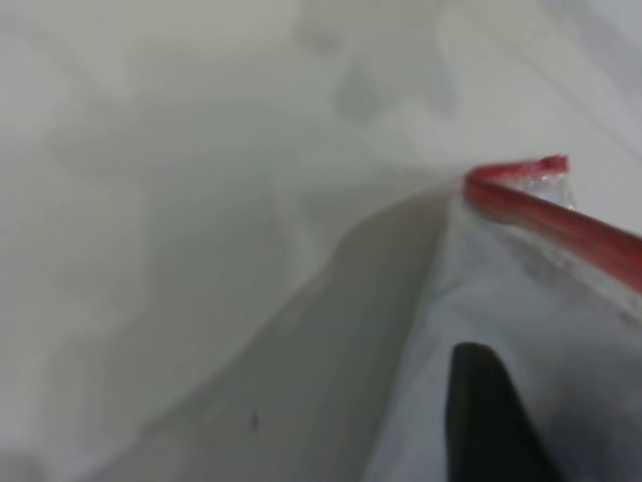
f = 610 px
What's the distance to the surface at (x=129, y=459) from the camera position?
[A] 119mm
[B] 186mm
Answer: [B] 186mm
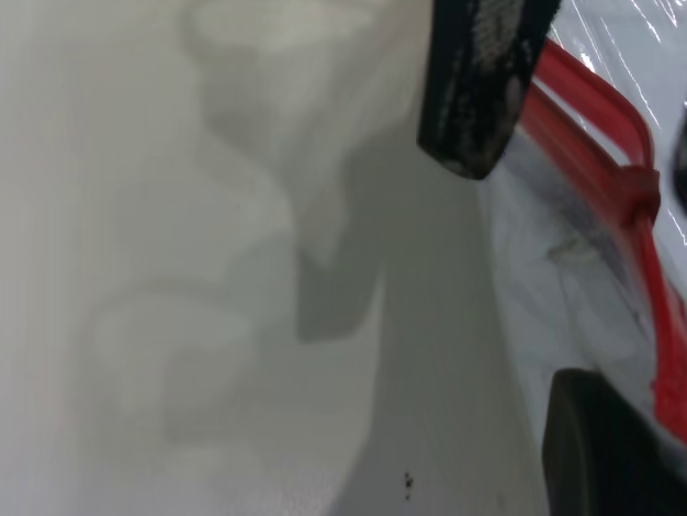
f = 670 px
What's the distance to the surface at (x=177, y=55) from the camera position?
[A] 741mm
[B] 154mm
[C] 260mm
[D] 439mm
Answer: [C] 260mm
